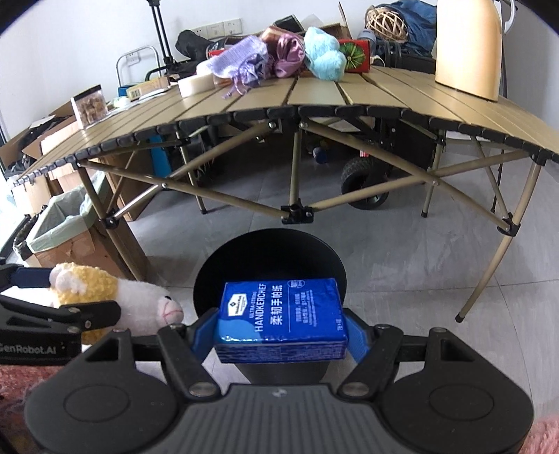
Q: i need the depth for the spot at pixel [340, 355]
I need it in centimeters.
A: Approximately 12.3 cm
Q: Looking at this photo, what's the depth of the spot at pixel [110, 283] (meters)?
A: Approximately 0.168 m
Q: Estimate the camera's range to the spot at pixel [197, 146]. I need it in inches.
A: Approximately 32.9 in
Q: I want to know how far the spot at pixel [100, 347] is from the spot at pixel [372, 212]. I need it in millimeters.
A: Approximately 920 mm
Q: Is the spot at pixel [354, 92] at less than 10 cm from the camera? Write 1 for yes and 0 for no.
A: 0
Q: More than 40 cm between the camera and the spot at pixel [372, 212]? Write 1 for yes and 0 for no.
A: 1
